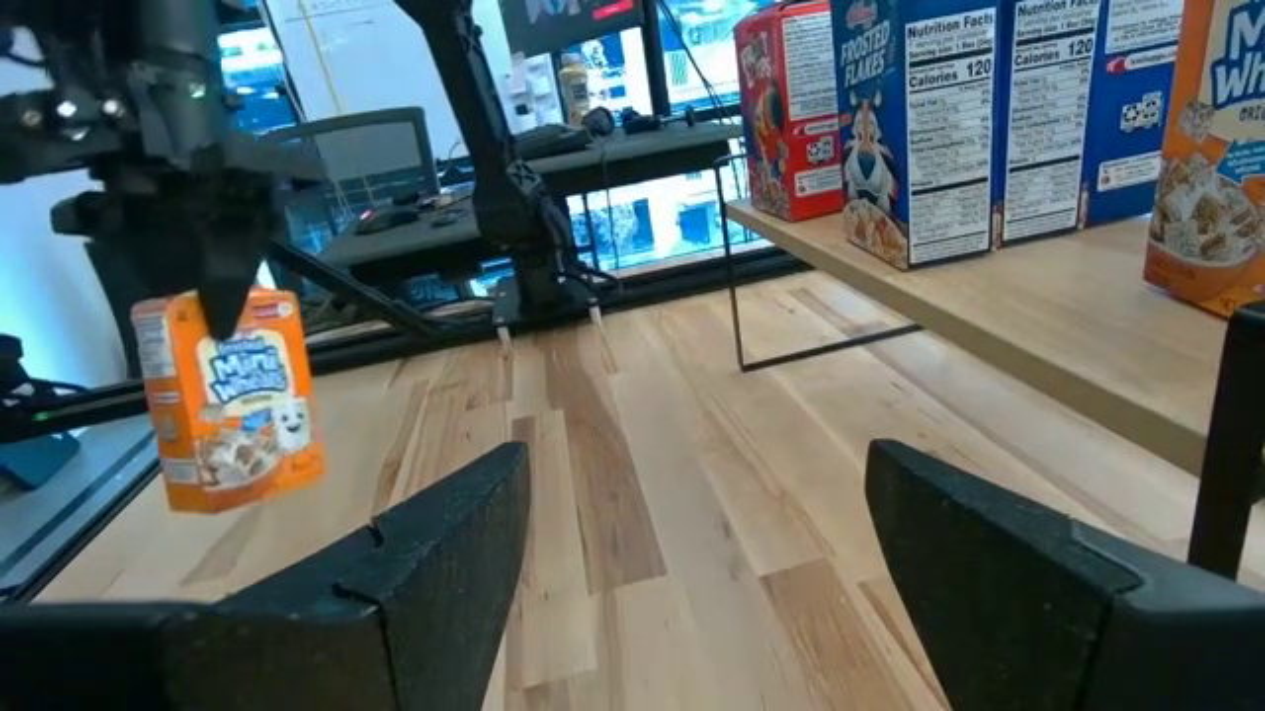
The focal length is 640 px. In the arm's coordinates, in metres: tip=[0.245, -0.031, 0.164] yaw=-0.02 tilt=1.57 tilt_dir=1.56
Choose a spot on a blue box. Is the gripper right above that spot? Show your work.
Blue box: at (1092, 48)
Where the gripper would land: below the picture
Gap right in the picture ≈ 0.182 m
Gap up in the picture ≈ 0.196 m
Picture right, in the arm's axes = (cos(yaw), sin(yaw)) = (cos(-0.02), sin(-0.02)) = (1.000, -0.020)
Picture up, in the arm's axes = (-sin(yaw), cos(yaw)) = (0.020, 1.000)
Move = gap right × picture right + gap up × picture up = 0.182 × (1.000, -0.020) + 0.196 × (0.020, 1.000) = (0.186, 0.192) m
Goal = tip + move = (0.245, -0.031) + (0.186, 0.192) = (0.431, 0.161) m
Length of the move = √(0.186² + 0.192²) = 0.267 m
Lined up (within 0.02 m)? 0.267 ≥ 0.02, so no
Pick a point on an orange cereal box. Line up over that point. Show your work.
Orange cereal box: at (226, 386)
Where the gripper would land: below the picture
Gap right in the picture ≈ -0.264 m
Gap up in the picture ≈ 0.237 m
Picture right, in the arm's axes = (cos(yaw), sin(yaw)) = (cos(-0.02), sin(-0.02)) = (1.000, -0.020)
Picture up, in the arm's axes = (-sin(yaw), cos(yaw)) = (0.020, 1.000)
Move = gap right × picture right + gap up × picture up = -0.264 × (1.000, -0.020) + 0.237 × (0.020, 1.000) = (-0.259, 0.242) m
Goal = tip + move = (0.245, -0.031) + (-0.259, 0.242) = (-0.014, 0.211) m
Length of the move = √((-0.259)² + 0.242²) = 0.354 m
Lined up before moving (within 0.02 m)? 0.354 ≥ 0.02, so no
